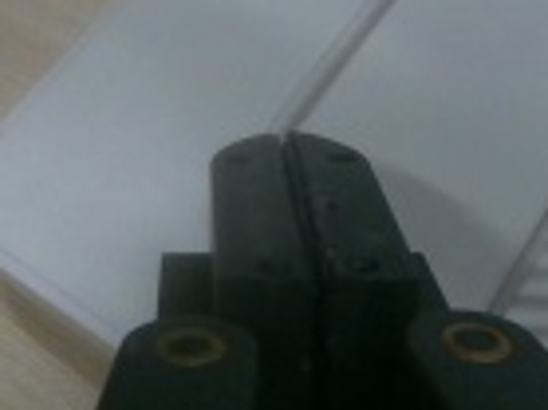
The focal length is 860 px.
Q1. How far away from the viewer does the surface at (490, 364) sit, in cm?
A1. 7.1 cm

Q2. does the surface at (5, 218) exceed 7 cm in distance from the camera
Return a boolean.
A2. true

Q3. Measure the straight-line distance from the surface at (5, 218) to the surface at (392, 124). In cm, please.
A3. 5.7 cm

